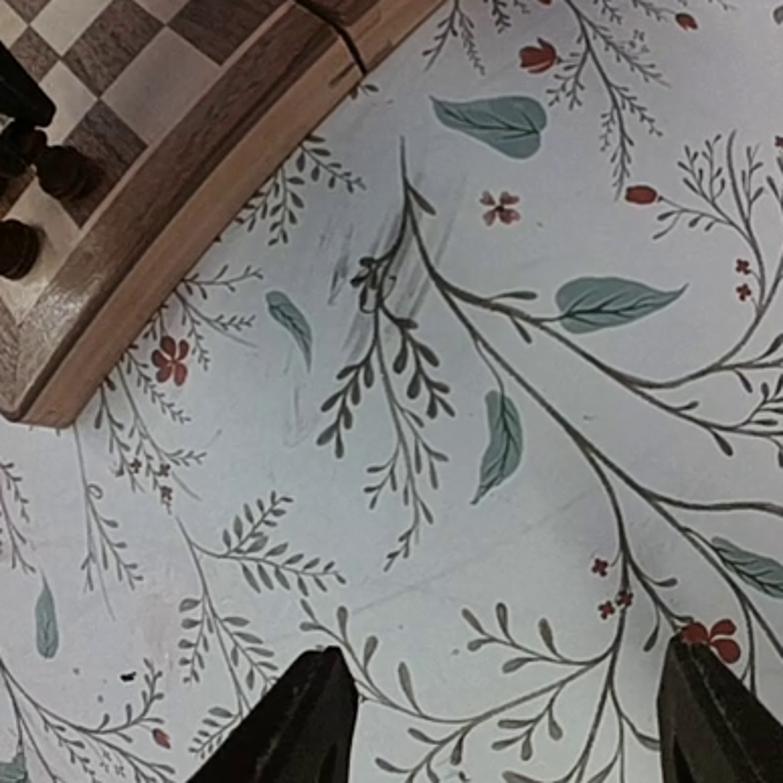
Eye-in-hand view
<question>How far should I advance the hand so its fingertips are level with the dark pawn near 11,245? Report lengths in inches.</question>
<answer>3.6 inches.</answer>
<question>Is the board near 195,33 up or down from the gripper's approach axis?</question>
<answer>It's up.</answer>
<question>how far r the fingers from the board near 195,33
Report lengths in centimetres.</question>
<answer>I'd put it at 18.4 centimetres.</answer>
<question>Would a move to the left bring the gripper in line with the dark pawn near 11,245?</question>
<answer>yes</answer>
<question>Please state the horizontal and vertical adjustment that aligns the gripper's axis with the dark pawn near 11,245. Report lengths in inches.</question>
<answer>Move 5.3 inches left and 1.6 inches up.</answer>
